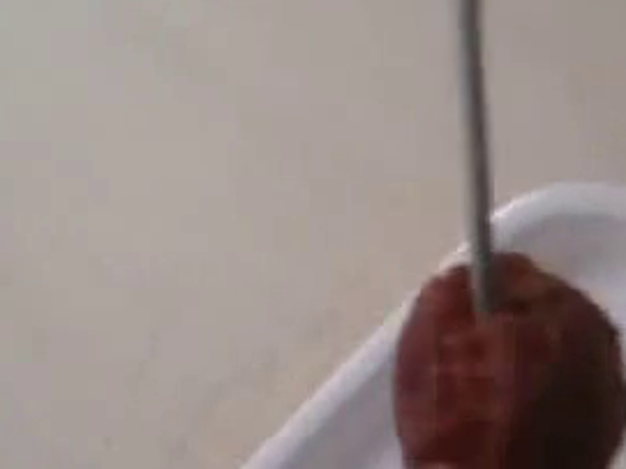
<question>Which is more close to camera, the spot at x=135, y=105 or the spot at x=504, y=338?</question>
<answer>the spot at x=504, y=338</answer>
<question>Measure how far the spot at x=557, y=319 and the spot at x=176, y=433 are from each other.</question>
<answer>17.6 cm</answer>
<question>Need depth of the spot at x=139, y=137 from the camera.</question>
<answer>27.9 cm</answer>
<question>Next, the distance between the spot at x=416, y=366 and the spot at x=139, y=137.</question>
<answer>17.1 cm</answer>
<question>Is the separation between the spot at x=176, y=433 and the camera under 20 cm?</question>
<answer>no</answer>
